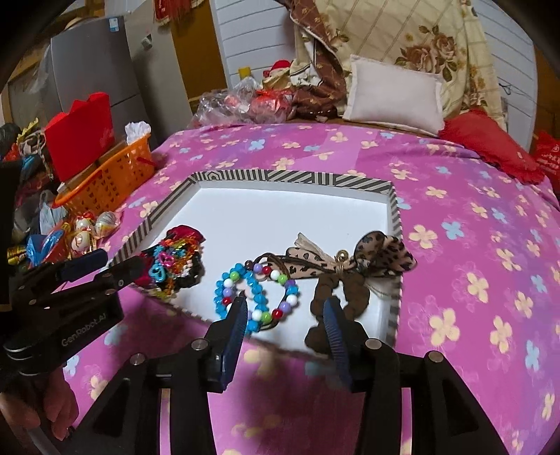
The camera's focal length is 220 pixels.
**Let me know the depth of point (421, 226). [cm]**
24

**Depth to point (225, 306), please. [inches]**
8

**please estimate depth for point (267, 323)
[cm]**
18

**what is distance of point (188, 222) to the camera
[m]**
0.31

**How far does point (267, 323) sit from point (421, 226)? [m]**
0.22

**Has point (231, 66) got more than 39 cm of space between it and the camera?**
Yes

